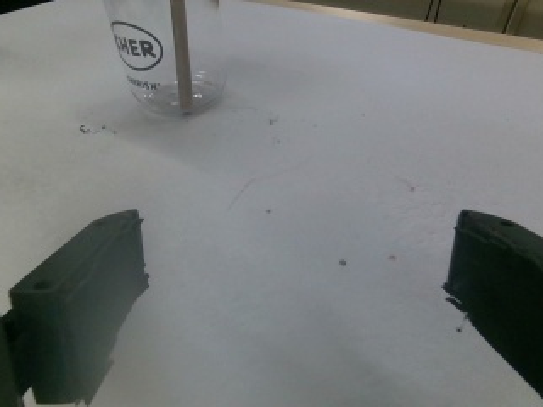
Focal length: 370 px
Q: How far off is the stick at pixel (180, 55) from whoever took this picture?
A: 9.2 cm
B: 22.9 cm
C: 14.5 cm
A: B
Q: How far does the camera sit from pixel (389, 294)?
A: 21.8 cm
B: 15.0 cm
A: B
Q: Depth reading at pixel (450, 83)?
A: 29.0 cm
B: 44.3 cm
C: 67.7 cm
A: A
